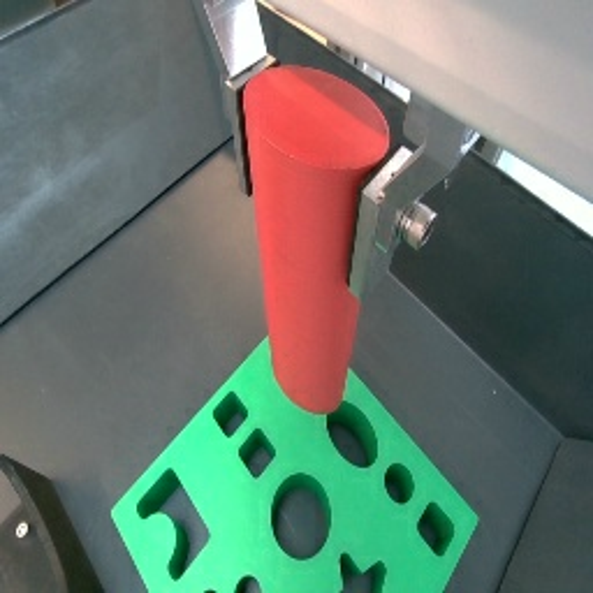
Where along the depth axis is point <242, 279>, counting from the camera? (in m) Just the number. 0.467
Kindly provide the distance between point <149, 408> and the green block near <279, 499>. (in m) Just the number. 0.162
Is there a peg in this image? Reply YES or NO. YES
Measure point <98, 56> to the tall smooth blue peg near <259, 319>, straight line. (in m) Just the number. no tall smooth blue peg in view
